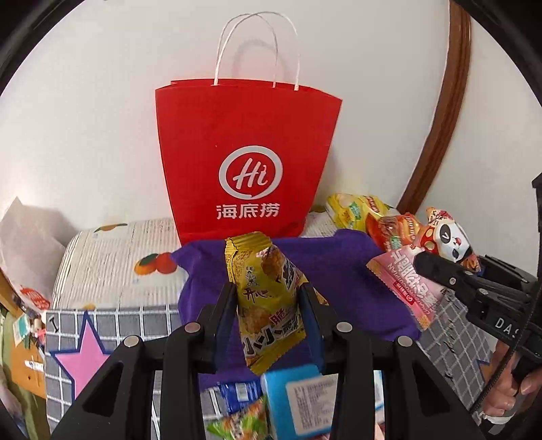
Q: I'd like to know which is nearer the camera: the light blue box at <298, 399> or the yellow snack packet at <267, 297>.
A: the yellow snack packet
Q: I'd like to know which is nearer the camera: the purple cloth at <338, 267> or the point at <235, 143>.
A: the point at <235, 143>
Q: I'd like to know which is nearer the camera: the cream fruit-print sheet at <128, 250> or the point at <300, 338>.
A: the point at <300, 338>
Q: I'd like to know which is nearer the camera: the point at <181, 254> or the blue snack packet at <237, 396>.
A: the blue snack packet at <237, 396>
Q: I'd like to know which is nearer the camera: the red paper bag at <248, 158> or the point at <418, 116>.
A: the red paper bag at <248, 158>
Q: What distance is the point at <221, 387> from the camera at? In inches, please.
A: 7.7 in
